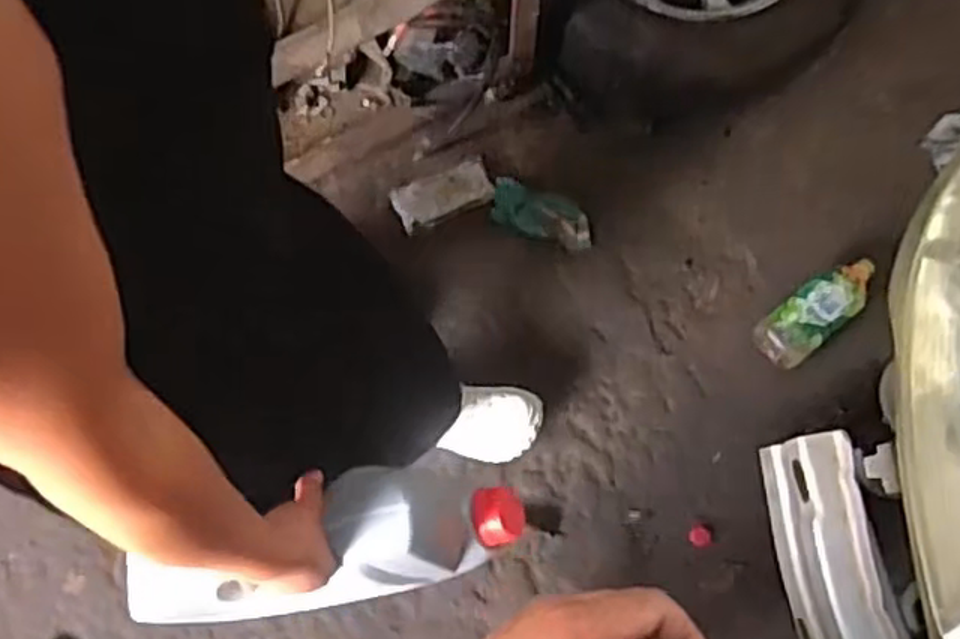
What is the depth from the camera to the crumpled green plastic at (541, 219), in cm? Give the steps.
Edge pixels: (492, 199), (591, 235)
Actual size parallel to the image plane ≈ 18.1 cm
Apparent size = sqrt((591 - 492)^2 + (235 - 199)^2) = 105 px
Focal length ≈ 900 px
Distance = focal length * actual size / apparent size = 900 * 18.1 / 105 = 155.1 cm
